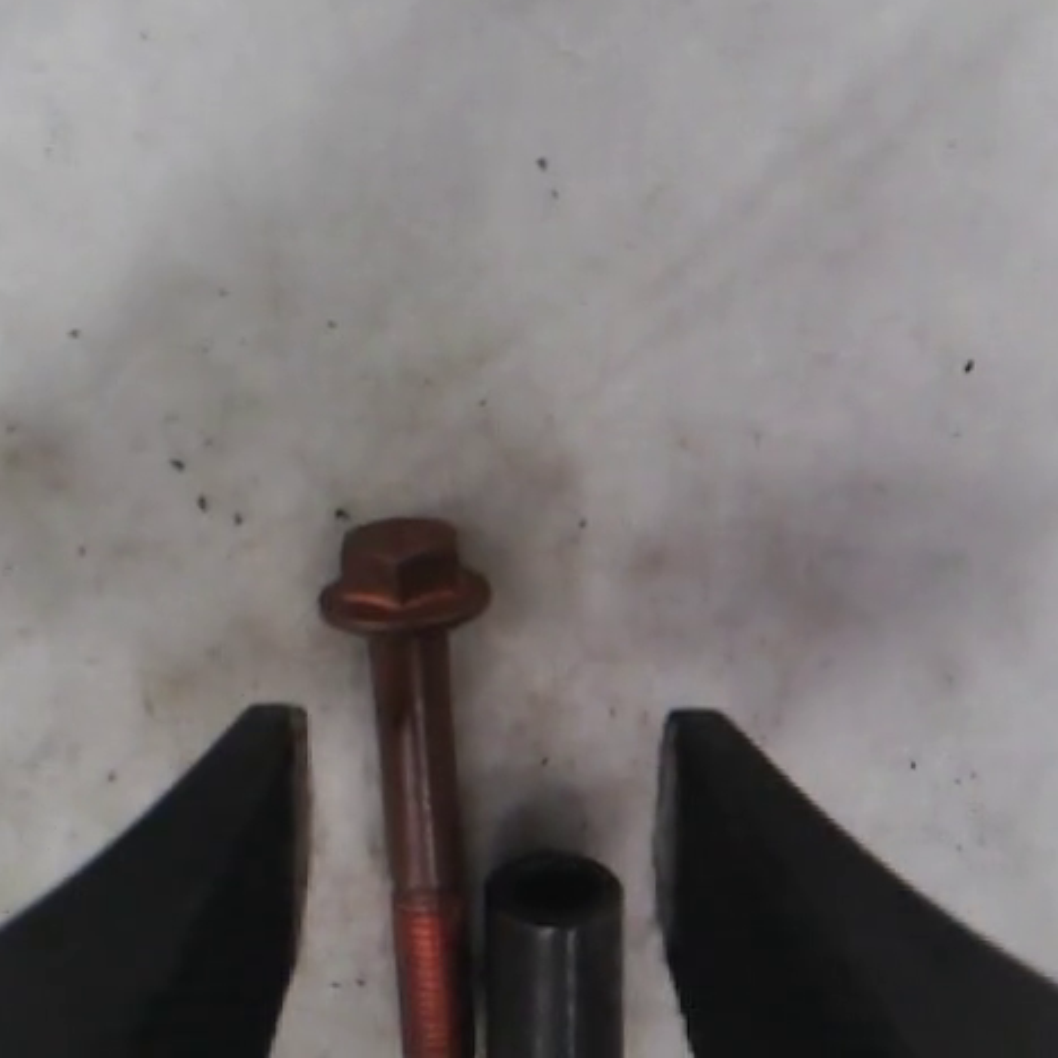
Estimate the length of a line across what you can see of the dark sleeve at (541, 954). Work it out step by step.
True span ≈ 1.8 cm
Edge pixels: (482, 954), (622, 954)
Apparent span = 622 - 482 = 140 px
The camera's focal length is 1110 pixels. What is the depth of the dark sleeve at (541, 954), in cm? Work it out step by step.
Distance = focal length · true span / apparent span = 1110 · 1.8 / 140 = 14.3 cm
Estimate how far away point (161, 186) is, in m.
0.133
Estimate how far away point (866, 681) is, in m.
0.158
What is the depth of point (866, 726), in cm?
15.9
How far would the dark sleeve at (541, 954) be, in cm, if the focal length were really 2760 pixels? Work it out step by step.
Distance = focal length · true span / apparent span = 2760 · 1.8 / 140 = 35.5 cm
